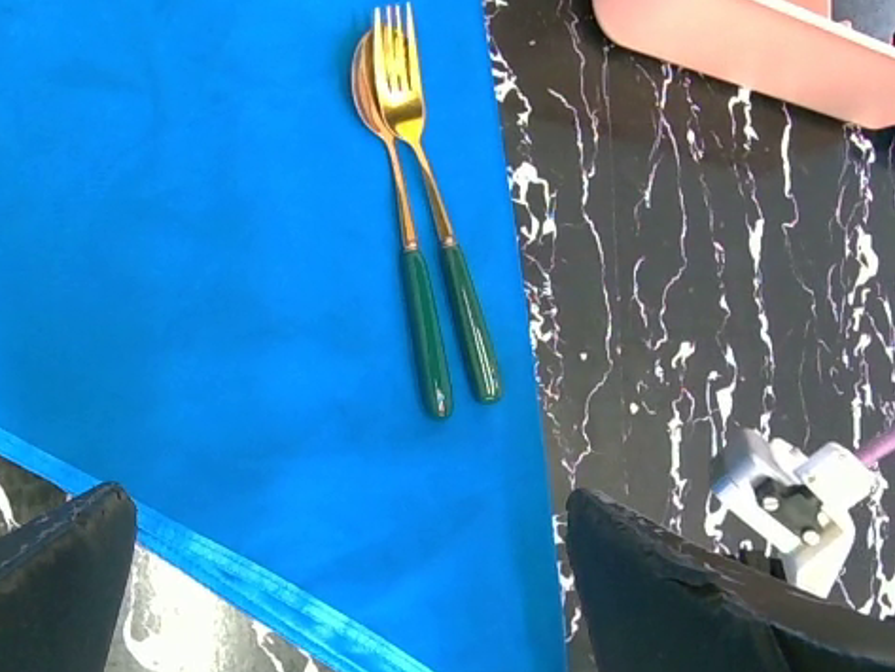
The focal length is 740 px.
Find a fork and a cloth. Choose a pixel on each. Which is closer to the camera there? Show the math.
Fork: pixel (396, 59), depth ~ 34.2 cm
Cloth: pixel (72, 188), depth ~ 29.0 cm
Depths: 29.0 < 34.2
Closer to the camera: cloth
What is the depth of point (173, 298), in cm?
30.8
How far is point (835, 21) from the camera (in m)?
0.404
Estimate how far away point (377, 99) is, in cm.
34.0
